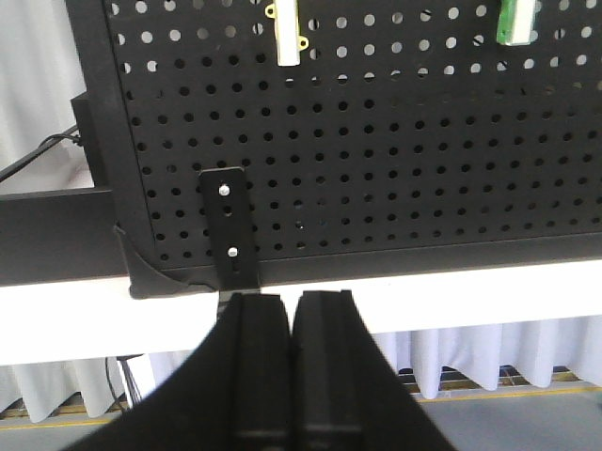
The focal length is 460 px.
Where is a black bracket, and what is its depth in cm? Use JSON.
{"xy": [222, 185], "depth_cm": 30.6}
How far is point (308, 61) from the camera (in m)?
0.277
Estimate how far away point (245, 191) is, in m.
0.307
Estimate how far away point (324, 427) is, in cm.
6.8
